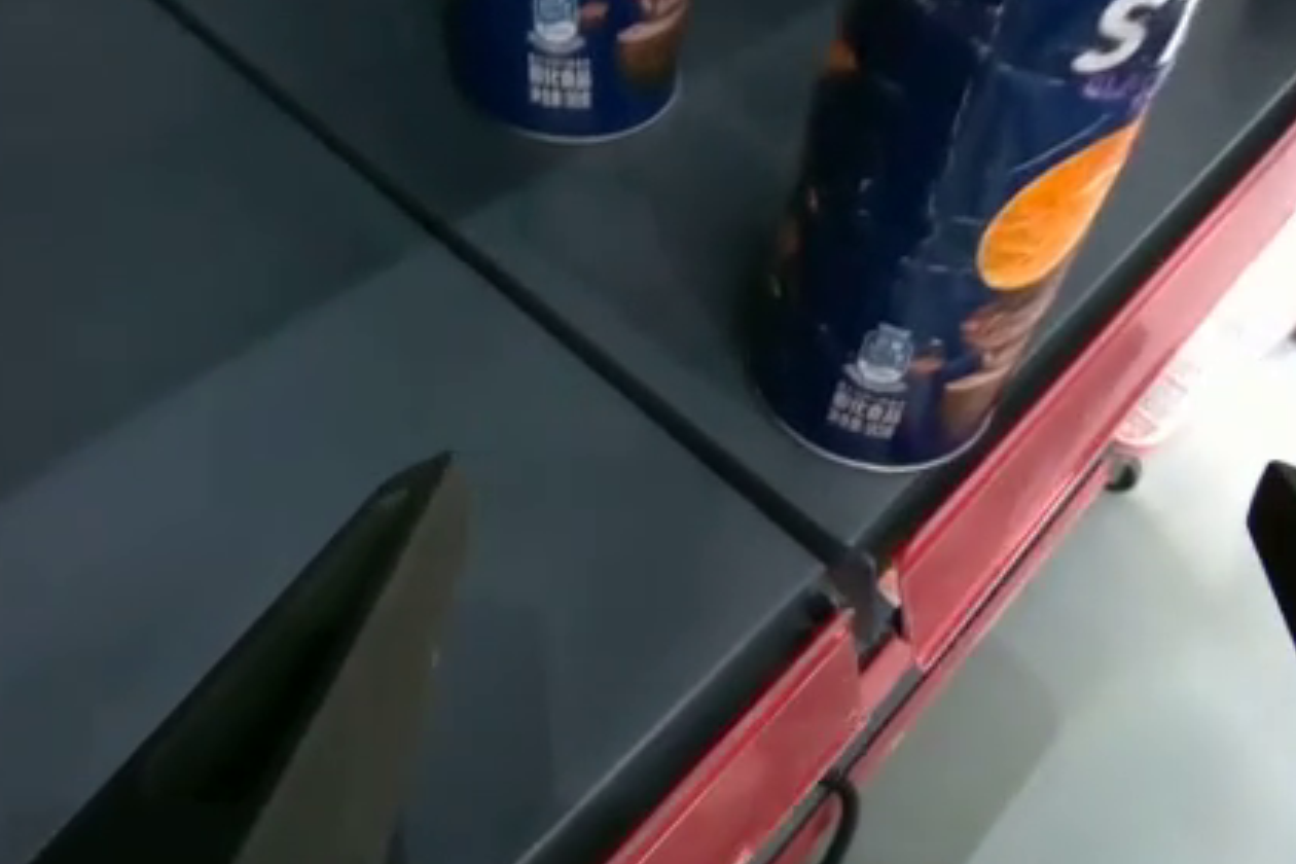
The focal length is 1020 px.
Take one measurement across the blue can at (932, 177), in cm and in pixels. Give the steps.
Real size ≈ 5.8 cm
Opposite edges: (809, 130), (1082, 236)
Size in the image = √((1082 − 809)² + (236 − 130)²) = 293 px
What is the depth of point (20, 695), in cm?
19.5
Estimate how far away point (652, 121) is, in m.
0.304
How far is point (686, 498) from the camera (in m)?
0.244
